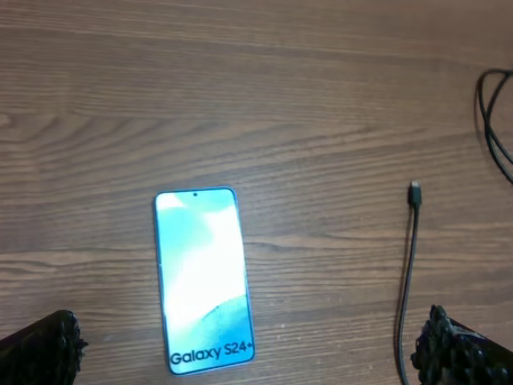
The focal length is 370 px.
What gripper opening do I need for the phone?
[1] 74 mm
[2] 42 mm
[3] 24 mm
1

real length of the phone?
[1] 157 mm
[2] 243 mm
1

